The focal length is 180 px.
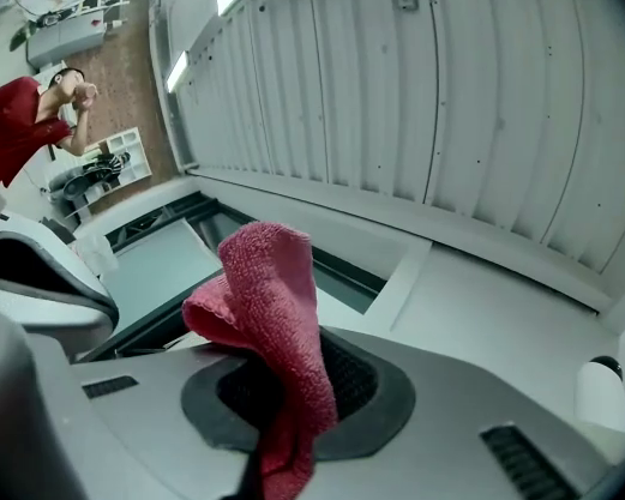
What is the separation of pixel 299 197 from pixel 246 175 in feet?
3.47

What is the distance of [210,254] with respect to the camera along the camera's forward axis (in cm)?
152.4

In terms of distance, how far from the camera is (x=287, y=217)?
4.840 feet

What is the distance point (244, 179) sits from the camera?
6.373ft

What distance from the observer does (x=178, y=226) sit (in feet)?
6.91

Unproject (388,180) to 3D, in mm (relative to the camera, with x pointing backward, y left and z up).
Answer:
(-1055, -478, 432)

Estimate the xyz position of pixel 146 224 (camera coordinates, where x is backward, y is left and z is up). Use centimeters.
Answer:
(-239.0, 279.7, 39.2)

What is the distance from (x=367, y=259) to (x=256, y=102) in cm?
172.9

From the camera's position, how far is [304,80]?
38.97 inches

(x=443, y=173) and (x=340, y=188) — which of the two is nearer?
(x=443, y=173)

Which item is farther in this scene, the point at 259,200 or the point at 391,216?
the point at 259,200

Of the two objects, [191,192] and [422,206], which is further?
[191,192]

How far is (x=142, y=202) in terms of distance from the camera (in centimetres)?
236.3

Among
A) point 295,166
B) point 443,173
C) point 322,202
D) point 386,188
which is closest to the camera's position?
point 443,173

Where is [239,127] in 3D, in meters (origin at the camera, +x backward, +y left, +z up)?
(-1.745, 0.836, 1.409)

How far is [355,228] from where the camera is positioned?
105.0 cm

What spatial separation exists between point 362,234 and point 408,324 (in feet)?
1.90

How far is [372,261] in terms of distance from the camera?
109.1 cm

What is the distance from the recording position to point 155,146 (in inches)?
107.12

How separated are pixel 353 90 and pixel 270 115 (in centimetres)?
85.3

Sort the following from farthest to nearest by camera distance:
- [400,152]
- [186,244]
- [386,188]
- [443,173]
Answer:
[186,244] > [386,188] > [400,152] > [443,173]

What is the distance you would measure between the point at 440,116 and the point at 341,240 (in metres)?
0.90

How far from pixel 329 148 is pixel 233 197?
143.5cm
